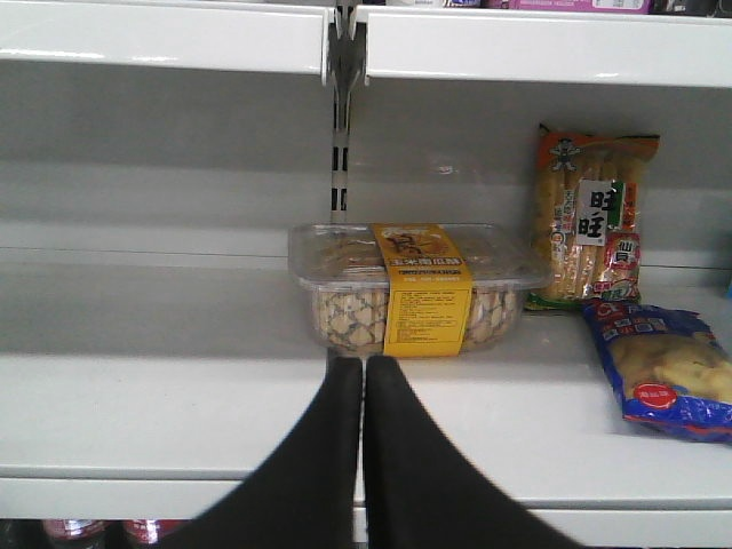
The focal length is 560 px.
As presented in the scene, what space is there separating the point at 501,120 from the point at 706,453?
0.384 metres

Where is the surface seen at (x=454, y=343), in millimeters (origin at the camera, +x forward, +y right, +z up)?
(518, 83, -82)

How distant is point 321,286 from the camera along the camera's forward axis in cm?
47.9

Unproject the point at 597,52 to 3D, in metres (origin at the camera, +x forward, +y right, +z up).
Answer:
(0.263, 0.108, 0.094)

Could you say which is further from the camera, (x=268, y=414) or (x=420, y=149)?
(x=420, y=149)

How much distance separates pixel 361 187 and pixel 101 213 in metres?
0.315

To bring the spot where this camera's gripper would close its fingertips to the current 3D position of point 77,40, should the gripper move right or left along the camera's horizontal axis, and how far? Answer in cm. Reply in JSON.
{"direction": "left", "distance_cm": 13.8}

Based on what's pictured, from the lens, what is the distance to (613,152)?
2.007 ft

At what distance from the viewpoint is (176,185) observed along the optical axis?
0.671m

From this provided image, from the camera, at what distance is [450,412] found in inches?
18.09

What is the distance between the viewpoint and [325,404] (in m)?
0.094

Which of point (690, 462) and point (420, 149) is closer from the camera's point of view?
point (690, 462)

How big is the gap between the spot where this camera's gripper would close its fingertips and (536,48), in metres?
0.204

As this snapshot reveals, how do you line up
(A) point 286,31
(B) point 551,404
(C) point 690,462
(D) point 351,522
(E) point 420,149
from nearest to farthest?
(D) point 351,522, (A) point 286,31, (C) point 690,462, (B) point 551,404, (E) point 420,149

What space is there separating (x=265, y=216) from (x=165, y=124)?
15.3 cm

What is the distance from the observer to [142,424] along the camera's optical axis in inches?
17.12

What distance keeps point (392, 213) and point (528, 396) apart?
0.940 feet

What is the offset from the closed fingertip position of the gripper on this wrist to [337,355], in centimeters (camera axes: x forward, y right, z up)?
(41.6, -2.5, -6.5)

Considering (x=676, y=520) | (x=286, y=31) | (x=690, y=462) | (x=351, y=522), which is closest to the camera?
(x=351, y=522)

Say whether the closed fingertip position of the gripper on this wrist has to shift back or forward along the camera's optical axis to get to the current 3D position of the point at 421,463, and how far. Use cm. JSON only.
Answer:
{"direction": "back", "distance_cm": 4.4}

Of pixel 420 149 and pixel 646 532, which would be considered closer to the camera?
pixel 646 532

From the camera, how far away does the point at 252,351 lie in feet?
1.757

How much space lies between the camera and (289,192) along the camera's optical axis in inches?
26.60

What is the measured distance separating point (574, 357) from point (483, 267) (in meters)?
0.132

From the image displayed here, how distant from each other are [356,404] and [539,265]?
0.466 metres

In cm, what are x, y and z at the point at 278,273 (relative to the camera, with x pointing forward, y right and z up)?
(69.9, -10.7, -2.4)

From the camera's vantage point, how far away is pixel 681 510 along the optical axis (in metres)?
0.380
